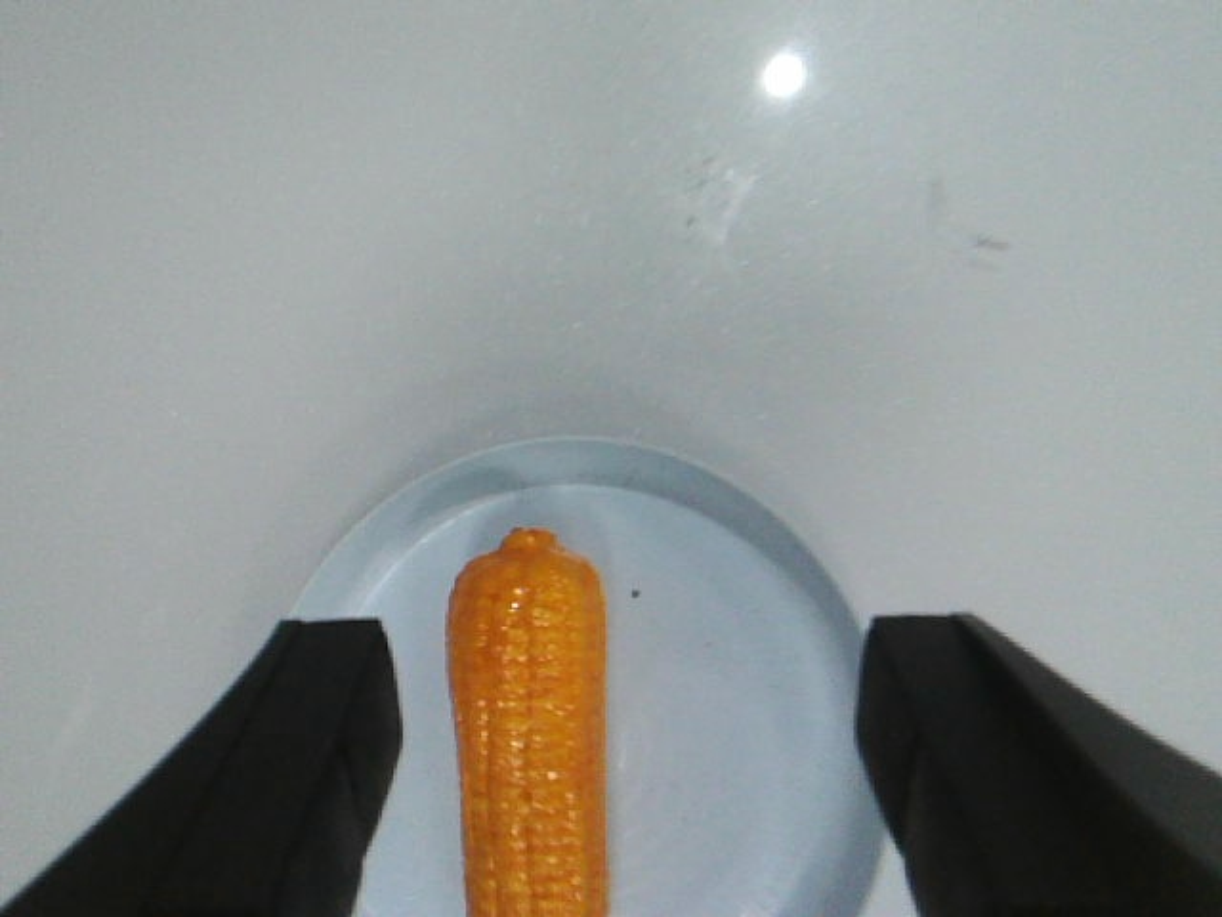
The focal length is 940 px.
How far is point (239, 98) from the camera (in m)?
0.314
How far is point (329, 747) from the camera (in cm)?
8.8
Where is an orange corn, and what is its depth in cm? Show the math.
Location: (527, 610)
Opposite edges: (457, 723), (604, 722)
Size in pixels = √((604 − 457)² + (723 − 722)²) = 147 px
Actual size ≈ 3.9 cm
Depth = focal length × actual size / size in pixels = 940 × 3.9 / 147 = 24.9 cm
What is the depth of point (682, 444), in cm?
29.1
